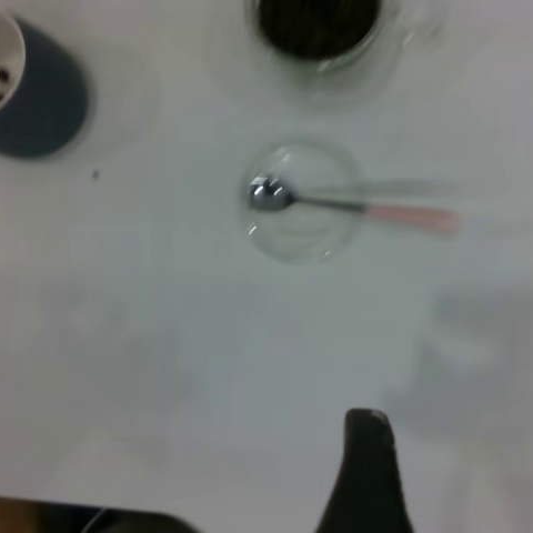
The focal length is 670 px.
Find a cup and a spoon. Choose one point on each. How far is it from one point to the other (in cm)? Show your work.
Cup: at (18, 121), depth ≈ 43.9 cm
Spoon: at (272, 193), depth ≈ 48.4 cm
Gap across the image ≈ 16.9 cm
Depth gap = 48.4 − 43.9 = 4.5 cm
Straight-line distance = √(gap across the image² + depth gap²) = √(16.9² + 4.5²) = 17.5 cm
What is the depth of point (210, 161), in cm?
49.6
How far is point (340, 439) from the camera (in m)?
0.463
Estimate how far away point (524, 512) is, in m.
0.439
